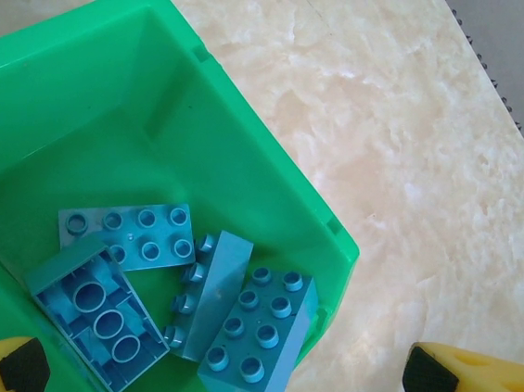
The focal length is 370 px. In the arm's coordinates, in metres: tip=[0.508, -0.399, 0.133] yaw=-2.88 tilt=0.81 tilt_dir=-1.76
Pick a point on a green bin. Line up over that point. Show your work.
Green bin: at (236, 120)
Going straight down, the gripper lands at: (149, 341)
Gap right in the image ≈ 0.017 m
Gap up in the image ≈ 0.088 m
Image right, in the arm's axes = (cos(yaw), sin(yaw)) = (cos(-2.88), sin(-2.88)) = (-0.966, -0.259)
Image up, in the arm's axes = (-sin(yaw), cos(yaw)) = (0.259, -0.966)
Move = gap right × image right + gap up × image up = 0.017 × (-0.966, -0.259) + 0.088 × (0.259, -0.966) = (0.006, -0.089) m
Goal = tip + move = (0.508, -0.399) + (0.006, -0.089) = (0.514, -0.488) m
Length of the move = √(0.006² + (-0.089)²) = 0.089 m
Already lined up (within 0.02 m)? 0.089 ≥ 0.02, so no
